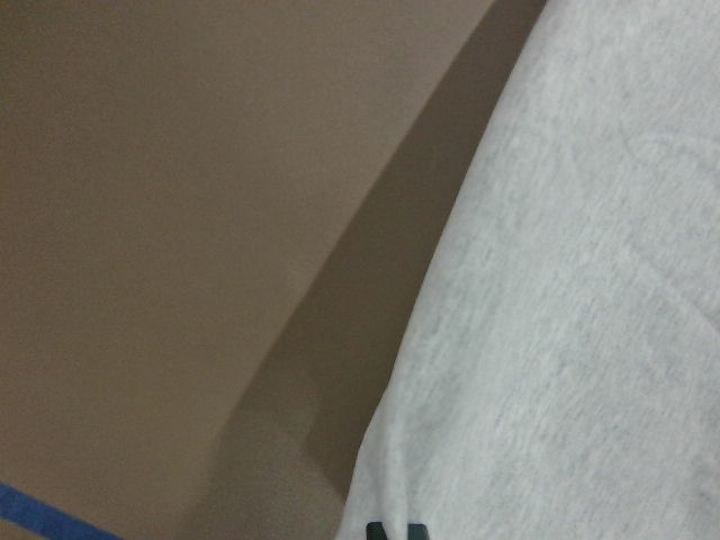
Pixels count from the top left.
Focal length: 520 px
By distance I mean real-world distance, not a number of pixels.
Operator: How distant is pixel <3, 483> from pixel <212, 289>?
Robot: approximately 88mm
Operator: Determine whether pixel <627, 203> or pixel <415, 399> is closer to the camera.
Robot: pixel <415, 399>
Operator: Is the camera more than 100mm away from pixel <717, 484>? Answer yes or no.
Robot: yes
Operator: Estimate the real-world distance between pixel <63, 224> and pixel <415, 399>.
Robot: approximately 122mm
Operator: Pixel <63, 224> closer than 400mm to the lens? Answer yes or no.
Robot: yes
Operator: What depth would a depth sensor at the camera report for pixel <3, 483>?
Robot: approximately 164mm
